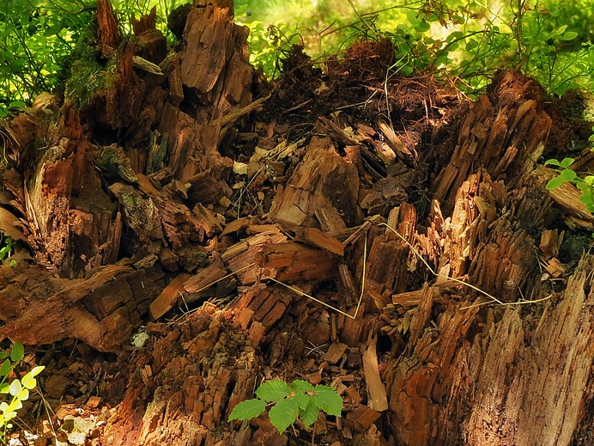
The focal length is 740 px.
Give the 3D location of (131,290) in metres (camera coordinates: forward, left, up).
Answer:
(3.26, 0.73, -0.30)

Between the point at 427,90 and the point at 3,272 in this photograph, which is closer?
the point at 3,272

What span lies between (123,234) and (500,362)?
1752mm

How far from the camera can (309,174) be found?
3.52m

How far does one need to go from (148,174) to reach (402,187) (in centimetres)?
124

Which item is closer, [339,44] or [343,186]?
[343,186]

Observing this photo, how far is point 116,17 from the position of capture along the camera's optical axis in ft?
13.1

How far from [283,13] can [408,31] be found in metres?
8.33

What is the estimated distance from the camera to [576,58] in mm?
4358

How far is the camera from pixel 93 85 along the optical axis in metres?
3.64

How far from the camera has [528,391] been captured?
2.82 metres

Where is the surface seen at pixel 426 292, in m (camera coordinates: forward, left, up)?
(3.17, -0.56, -0.30)

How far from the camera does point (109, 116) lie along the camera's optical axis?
11.9 ft

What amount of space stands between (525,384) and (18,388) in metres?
1.96

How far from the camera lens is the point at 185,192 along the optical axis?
358cm

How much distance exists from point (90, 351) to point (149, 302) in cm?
34

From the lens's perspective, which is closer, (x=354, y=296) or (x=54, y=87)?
(x=354, y=296)

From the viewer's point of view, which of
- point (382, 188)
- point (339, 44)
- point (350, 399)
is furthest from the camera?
point (339, 44)

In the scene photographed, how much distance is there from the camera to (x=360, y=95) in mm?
4136

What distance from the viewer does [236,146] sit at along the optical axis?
3927mm

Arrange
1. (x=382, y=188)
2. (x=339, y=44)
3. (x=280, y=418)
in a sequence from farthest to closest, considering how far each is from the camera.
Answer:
1. (x=339, y=44)
2. (x=382, y=188)
3. (x=280, y=418)

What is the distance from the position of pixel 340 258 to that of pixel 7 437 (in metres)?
1.62

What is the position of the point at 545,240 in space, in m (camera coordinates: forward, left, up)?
(3.27, -1.10, -0.08)
